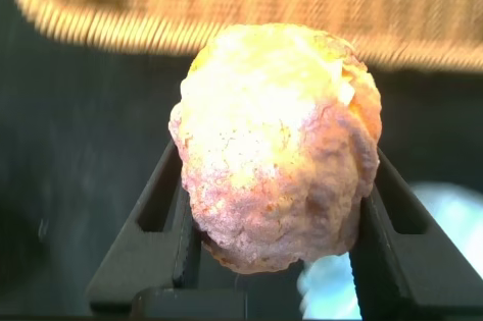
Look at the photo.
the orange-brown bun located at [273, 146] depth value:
7.3 centimeters.
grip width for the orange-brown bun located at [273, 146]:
4.9 centimeters.
